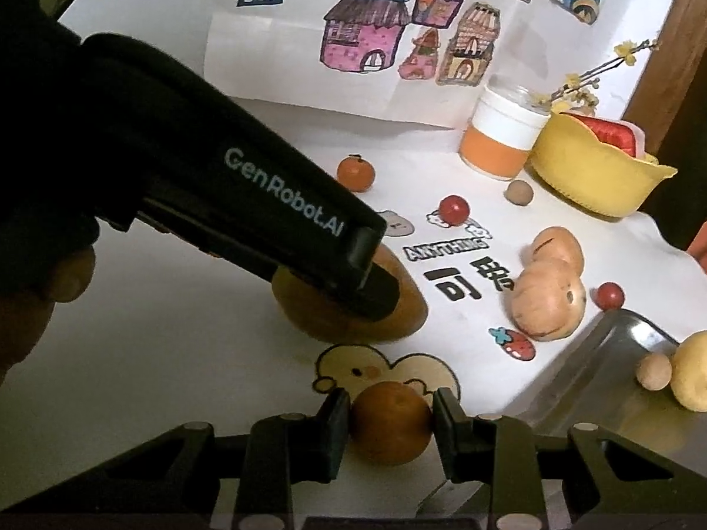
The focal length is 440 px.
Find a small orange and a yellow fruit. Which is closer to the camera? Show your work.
Small orange: pixel (391, 420), depth ≈ 12.6 cm
Yellow fruit: pixel (704, 361), depth ≈ 23.0 cm
Depths: 12.6 < 23.0
Answer: small orange
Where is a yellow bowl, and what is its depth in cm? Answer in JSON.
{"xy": [593, 173], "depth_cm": 46.1}
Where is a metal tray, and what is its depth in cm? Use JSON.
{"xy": [596, 388], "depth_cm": 24.5}
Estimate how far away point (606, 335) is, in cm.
28.9
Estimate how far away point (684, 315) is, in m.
0.389
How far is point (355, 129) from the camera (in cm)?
40.9
